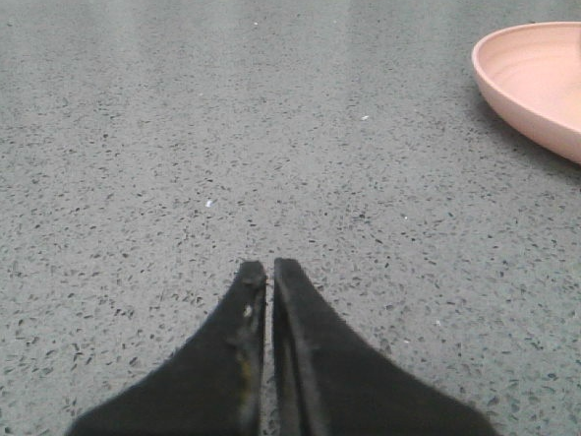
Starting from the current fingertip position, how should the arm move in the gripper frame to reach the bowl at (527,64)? 18.3 cm to the right, 2.8 cm up, 24.3 cm forward
